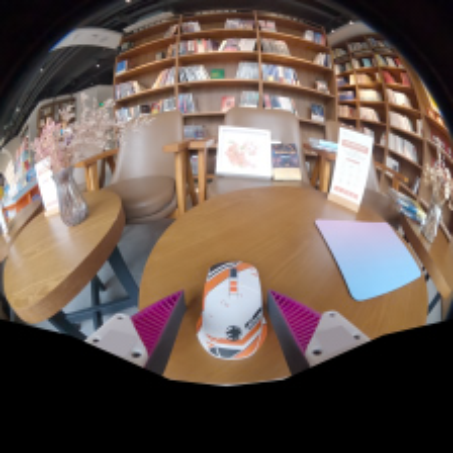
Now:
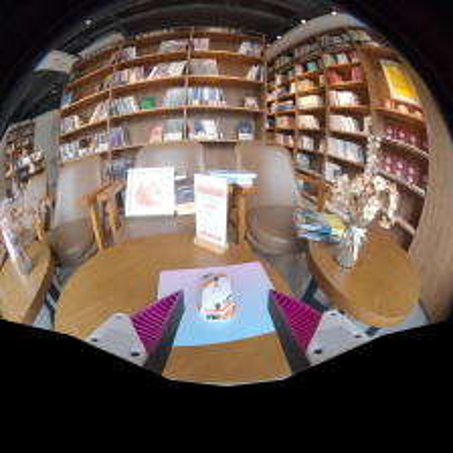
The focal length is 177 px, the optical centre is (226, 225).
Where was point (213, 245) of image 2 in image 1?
[348, 203]
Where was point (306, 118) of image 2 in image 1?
[367, 110]
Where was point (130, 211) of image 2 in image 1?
[221, 168]
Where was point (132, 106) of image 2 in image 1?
[202, 75]
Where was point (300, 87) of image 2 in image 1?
[359, 80]
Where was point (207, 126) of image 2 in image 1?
[282, 102]
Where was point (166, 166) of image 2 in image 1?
[262, 129]
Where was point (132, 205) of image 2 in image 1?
[223, 162]
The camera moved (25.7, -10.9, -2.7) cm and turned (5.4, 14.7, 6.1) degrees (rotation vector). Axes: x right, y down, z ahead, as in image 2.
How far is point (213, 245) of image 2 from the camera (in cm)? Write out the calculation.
In image 1: (348, 203)
Lens distortion: too large to triangulate
Estimated depth ~ 51.0 cm
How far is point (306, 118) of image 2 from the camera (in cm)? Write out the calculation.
In image 1: (367, 110)
Lens distortion: too large to triangulate
Estimated depth ~ 223.9 cm
